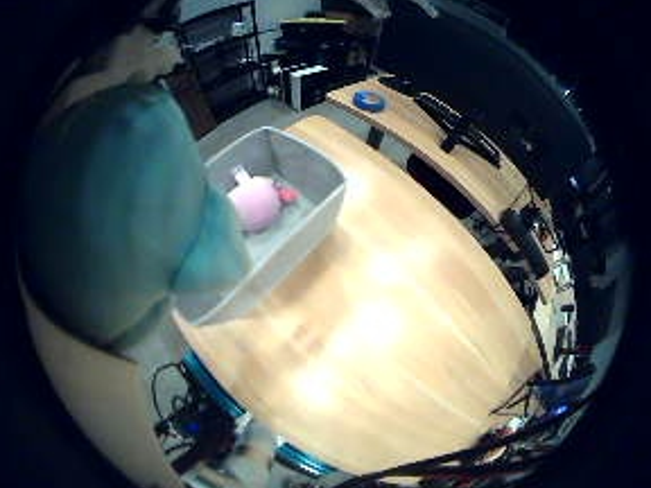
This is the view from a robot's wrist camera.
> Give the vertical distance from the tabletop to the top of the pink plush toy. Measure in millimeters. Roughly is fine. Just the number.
100
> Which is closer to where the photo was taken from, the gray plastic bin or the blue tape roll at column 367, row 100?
gray plastic bin
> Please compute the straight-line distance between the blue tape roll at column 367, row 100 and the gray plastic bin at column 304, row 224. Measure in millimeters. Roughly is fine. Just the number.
536
